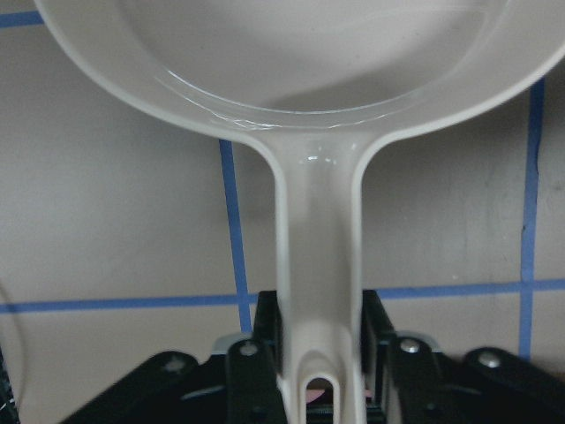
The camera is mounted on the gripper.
### Tell me by how much the spot at [447, 44] is farther from the camera than the spot at [338, 313]. (in meters)
0.046

### Is the spot at [90, 409] out past 0.052 meters from the camera? Yes or no?
Yes.

### Estimate the distance between the camera and the spot at [361, 335]. (in meters)
0.144

### 0.2 meters: is the spot at [60, 367] farther than that from the camera? Yes or no?
Yes.

### distance the spot at [447, 44] and the spot at [222, 234]
(in meters)
0.225

### If I'm looking through this camera, how far away is the spot at [341, 291]? (in meters)
0.142

